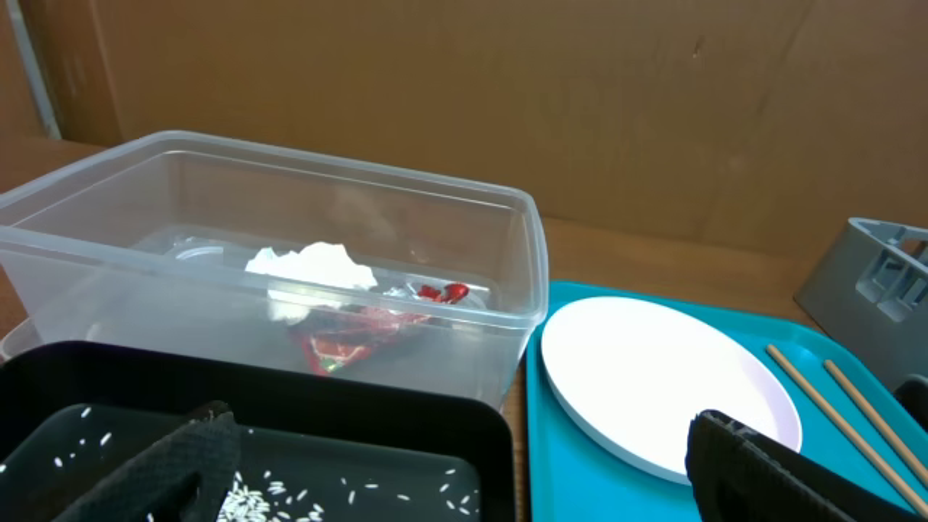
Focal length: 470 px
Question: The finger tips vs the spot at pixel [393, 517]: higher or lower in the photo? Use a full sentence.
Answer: The finger tips are higher in the photo.

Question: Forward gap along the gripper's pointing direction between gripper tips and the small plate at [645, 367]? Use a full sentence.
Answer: Depth-wise, along the approach, the small plate at [645, 367] lies in front of the fingers by 230 millimeters.

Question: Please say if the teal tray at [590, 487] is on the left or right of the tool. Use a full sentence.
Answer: The lateral correction needed for the teal tray at [590, 487] is to the right.

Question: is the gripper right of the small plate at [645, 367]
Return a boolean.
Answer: false

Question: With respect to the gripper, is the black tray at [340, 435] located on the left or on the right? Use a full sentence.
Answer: Relative to the end effector, the black tray at [340, 435] falls on the left.

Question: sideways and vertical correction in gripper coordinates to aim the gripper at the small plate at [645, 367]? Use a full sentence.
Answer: The alignment correction needed for the small plate at [645, 367] in the gripper frame is 144 millimeters to the right and 169 millimeters down.

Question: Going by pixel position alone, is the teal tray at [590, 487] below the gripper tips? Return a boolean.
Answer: True.

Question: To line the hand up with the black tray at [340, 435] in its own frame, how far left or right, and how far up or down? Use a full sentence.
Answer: The sideways and vertical offset from the gripper's axis to the black tray at [340, 435] is 74 millimeters to the left and 142 millimeters down.

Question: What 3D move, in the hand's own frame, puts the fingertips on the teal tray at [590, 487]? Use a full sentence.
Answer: In the end effector's own frame, reaching the teal tray at [590, 487] takes a move of 75 millimeters to the right, 171 millimeters down and 121 millimeters forward.

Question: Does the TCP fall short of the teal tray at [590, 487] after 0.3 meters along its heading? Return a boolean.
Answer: false

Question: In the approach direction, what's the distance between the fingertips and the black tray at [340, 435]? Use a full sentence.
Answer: Along the gripper's pointing direction, the black tray at [340, 435] lies ahead of the fingertips by 133 millimeters.

